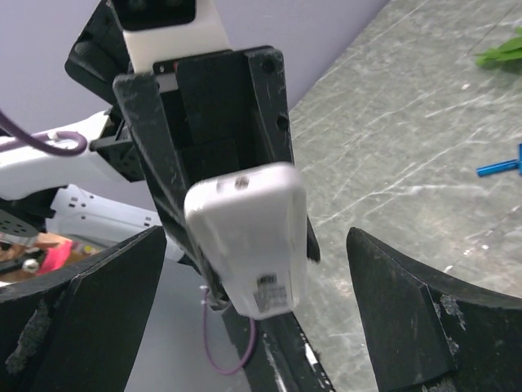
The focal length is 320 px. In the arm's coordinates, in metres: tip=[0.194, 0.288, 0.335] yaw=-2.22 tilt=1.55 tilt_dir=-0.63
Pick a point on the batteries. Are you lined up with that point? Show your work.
Batteries: pixel (497, 169)
Spot straight below the gripper: (255, 233)
Gap right in the image ≈ 0.114 m
Gap up in the image ≈ 0.194 m
Image right, in the arm's axes = (cos(yaw), sin(yaw)) = (cos(-2.22), sin(-2.22)) = (-0.605, -0.797)
Image up, in the arm's axes = (-sin(yaw), cos(yaw)) = (0.797, -0.605)
Move = gap right × image right + gap up × image up = 0.114 × (-0.605, -0.797) + 0.194 × (0.797, -0.605) = (0.086, -0.208) m
New position = tip + move = (0.194, 0.288) + (0.086, -0.208) = (0.280, 0.080) m
Distance to move = √(0.086² + (-0.208)²) = 0.225 m
Lined up (within 0.02 m)? 0.225 ≥ 0.02, so no
